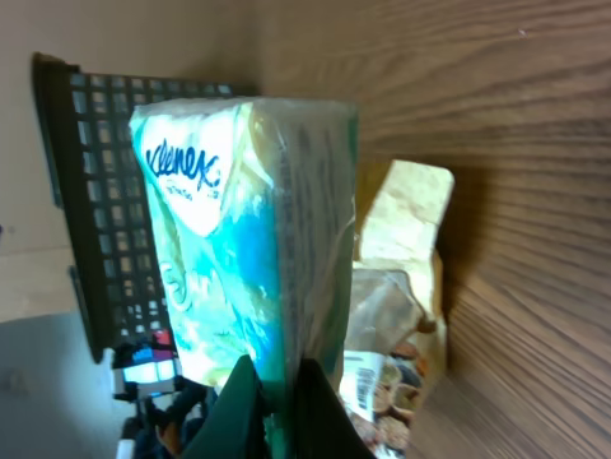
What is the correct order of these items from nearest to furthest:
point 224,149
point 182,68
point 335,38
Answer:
point 224,149 → point 335,38 → point 182,68

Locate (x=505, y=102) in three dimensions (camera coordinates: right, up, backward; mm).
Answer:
(99, 63, -206)

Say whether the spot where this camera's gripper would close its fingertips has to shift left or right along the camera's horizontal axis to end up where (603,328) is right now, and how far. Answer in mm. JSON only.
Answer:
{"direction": "right", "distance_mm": 128}

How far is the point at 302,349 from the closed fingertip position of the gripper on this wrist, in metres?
0.018

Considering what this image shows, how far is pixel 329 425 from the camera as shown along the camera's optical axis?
6.6 cm

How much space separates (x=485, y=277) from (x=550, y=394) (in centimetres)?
6.4

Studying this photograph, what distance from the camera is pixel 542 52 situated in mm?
185

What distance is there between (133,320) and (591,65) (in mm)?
598

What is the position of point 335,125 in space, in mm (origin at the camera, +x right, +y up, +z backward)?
(6, 21, -85)

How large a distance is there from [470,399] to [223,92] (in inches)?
18.93

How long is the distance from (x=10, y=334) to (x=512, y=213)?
13.005ft

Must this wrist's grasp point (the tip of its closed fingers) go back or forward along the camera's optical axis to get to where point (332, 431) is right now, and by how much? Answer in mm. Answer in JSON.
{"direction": "back", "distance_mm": 31}

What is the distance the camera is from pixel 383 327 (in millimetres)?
271

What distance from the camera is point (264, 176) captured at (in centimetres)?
6.5

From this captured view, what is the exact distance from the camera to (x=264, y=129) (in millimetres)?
63

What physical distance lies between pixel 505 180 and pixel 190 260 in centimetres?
18.2

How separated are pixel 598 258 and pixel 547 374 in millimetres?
66

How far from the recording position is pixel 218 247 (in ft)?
0.238

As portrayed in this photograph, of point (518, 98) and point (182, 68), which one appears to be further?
point (182, 68)

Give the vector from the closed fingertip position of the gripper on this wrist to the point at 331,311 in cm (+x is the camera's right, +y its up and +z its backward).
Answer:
(1.0, 1.5, -0.2)

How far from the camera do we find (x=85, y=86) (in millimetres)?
483

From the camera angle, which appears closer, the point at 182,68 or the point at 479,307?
the point at 479,307

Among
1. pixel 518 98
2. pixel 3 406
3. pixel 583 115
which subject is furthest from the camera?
pixel 3 406

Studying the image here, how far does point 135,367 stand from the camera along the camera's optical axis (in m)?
2.690

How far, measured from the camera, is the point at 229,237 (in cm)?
7.0

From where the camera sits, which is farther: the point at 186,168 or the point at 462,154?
the point at 462,154

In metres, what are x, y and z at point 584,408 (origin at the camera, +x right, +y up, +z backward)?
(0.125, -0.080, -0.188)
